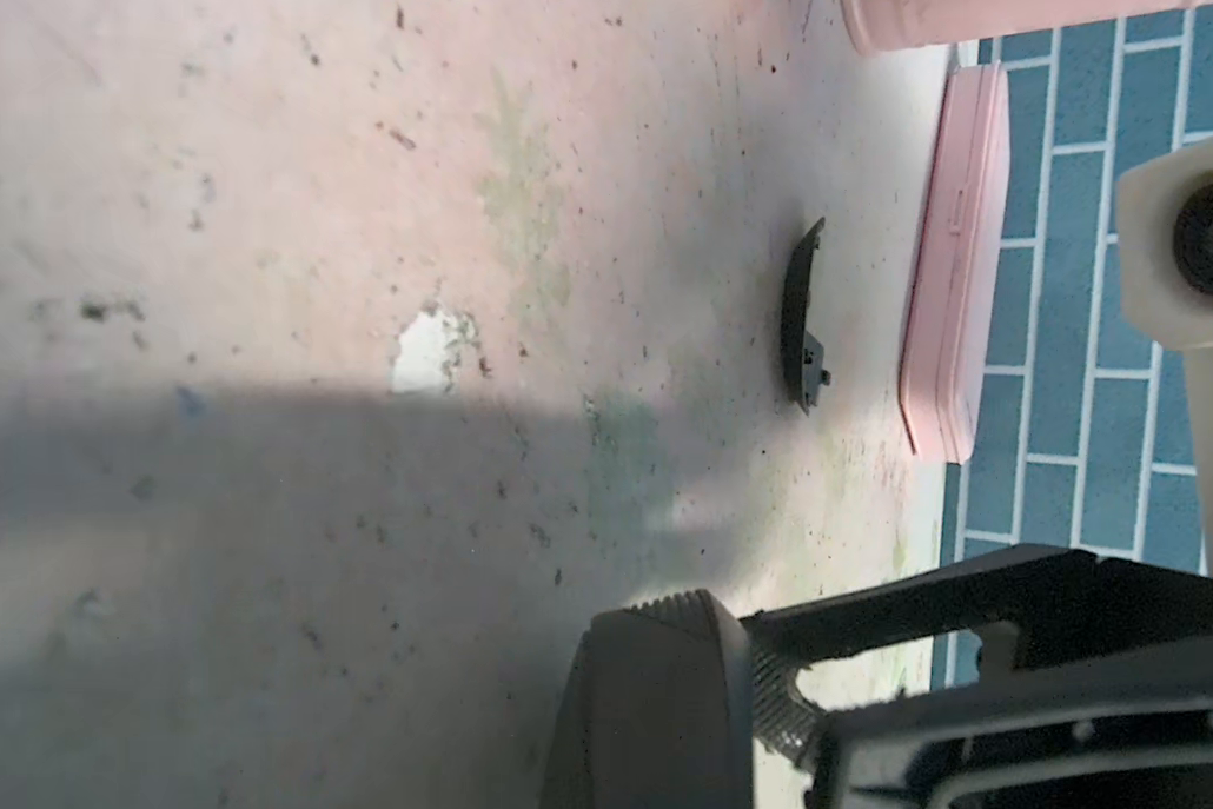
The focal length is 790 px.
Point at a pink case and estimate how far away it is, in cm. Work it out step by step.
Pixel: (946, 326)
Opposite edges: (930, 460), (980, 67)
Size in pixels = sqrt((980 - 930)**2 + (460 - 67)**2) = 396 px
Real size ~ 19.6 cm
Depth = focal length * real size / size in pixels = 790 * 19.6 / 396 = 39.1 cm
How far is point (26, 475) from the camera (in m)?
0.06
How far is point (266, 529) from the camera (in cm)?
8.4
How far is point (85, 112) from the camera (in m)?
0.07
